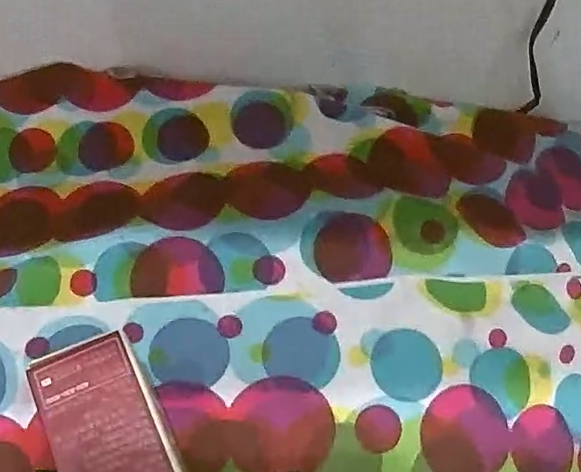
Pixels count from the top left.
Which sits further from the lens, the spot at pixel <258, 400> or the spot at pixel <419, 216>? The spot at pixel <419, 216>.
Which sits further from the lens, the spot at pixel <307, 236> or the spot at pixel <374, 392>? The spot at pixel <307, 236>.
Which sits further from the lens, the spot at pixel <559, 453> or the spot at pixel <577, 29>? The spot at pixel <577, 29>.
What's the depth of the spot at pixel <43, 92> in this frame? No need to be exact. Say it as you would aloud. Nineteen centimetres.
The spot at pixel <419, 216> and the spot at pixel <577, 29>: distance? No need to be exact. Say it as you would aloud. Eleven centimetres.
